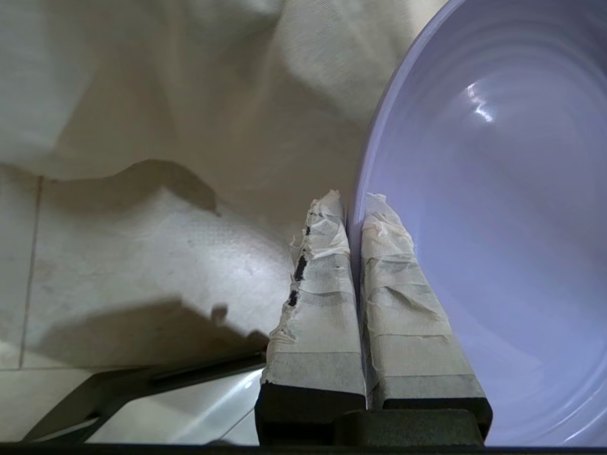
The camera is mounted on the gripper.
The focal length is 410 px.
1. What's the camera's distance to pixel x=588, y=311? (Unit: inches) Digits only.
7
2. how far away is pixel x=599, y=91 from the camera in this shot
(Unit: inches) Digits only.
7
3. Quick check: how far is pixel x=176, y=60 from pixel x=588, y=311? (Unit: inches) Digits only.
10
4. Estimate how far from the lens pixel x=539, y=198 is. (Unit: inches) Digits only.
7
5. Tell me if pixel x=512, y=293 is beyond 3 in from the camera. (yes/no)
yes
